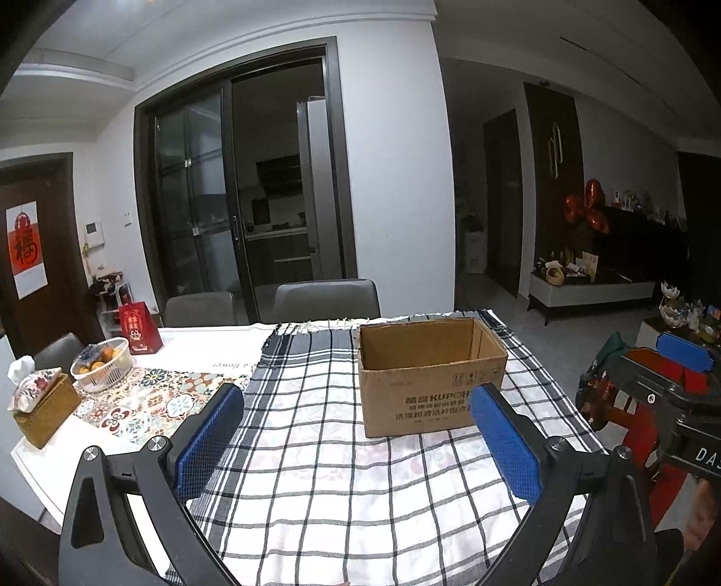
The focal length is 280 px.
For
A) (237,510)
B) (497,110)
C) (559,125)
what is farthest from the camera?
(497,110)

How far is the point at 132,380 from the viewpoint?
2.016 feet

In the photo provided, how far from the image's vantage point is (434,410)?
0.411 m

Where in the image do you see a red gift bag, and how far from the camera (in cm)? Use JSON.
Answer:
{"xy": [140, 334], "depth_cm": 73.2}

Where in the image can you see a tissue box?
(43,406)

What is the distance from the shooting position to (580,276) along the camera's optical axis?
1922 millimetres

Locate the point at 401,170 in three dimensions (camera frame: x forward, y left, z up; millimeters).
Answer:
(1387, -247, 752)

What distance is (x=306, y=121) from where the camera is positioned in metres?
1.498

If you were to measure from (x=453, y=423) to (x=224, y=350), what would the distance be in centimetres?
66.3

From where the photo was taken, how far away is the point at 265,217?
12.174 feet

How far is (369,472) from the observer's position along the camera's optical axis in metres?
0.373

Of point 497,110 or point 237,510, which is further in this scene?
point 497,110

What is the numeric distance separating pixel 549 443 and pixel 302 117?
197.3cm

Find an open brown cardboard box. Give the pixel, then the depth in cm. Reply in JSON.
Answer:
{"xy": [433, 383], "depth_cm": 38.7}

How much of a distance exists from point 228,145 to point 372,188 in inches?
38.71

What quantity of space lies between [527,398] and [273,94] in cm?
361.7

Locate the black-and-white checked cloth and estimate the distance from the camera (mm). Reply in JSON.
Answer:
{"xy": [316, 460], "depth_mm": 402}

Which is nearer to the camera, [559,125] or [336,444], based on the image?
[336,444]

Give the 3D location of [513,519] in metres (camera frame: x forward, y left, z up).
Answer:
(0.248, -0.214, -0.291)

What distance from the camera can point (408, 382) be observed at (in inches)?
15.19

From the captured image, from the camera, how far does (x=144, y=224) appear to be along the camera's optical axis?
1520 millimetres
